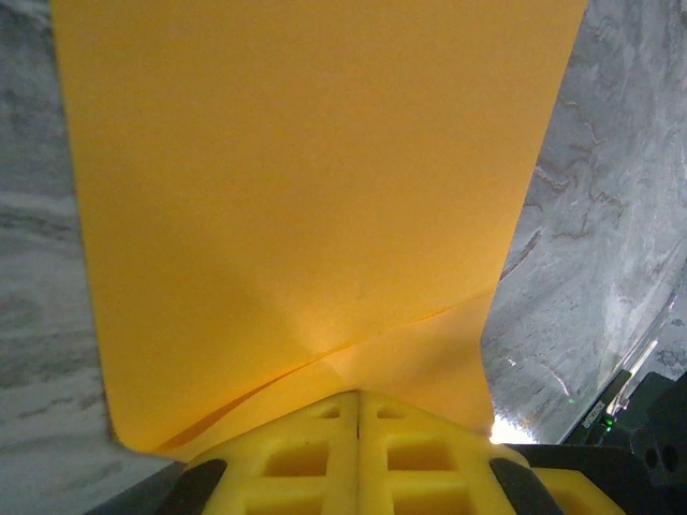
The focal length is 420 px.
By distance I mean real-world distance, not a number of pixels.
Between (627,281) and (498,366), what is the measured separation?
0.178 meters

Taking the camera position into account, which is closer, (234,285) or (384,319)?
(234,285)

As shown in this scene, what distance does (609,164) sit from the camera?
0.160 meters

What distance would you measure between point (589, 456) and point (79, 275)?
0.374 ft

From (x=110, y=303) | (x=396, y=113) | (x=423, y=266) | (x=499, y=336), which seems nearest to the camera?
(x=110, y=303)

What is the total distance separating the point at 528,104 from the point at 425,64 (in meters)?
0.042

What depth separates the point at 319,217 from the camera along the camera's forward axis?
0.067 metres

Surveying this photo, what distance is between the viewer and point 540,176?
0.120m

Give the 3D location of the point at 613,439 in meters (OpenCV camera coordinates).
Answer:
(0.229, 0.157, 0.361)

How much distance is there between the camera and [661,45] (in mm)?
154

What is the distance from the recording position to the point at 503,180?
0.105m

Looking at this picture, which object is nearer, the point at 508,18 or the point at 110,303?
the point at 110,303

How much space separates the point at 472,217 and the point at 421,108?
35 millimetres

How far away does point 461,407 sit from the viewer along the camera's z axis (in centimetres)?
13.2

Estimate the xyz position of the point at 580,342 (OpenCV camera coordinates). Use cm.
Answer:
(13.3, 4.9, 24.1)

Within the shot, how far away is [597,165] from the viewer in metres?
0.151

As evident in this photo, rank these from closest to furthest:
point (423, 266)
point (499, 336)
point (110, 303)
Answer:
point (110, 303), point (423, 266), point (499, 336)

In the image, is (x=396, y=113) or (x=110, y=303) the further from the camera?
(x=396, y=113)

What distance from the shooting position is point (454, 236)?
97 millimetres

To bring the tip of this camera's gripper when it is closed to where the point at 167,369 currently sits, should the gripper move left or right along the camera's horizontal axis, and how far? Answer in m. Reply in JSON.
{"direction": "left", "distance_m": 0.026}

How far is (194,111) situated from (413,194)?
4.5 centimetres

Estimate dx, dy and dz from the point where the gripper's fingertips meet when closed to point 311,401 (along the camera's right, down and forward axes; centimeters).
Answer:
(-0.8, -0.7, -1.1)

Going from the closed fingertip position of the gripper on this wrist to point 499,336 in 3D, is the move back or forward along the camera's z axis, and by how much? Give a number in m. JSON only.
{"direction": "forward", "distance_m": 0.051}

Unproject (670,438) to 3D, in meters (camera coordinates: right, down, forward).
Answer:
(0.085, 0.047, 0.110)

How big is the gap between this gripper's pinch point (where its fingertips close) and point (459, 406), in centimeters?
5.2

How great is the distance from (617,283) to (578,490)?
199mm

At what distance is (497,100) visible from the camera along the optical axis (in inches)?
3.53
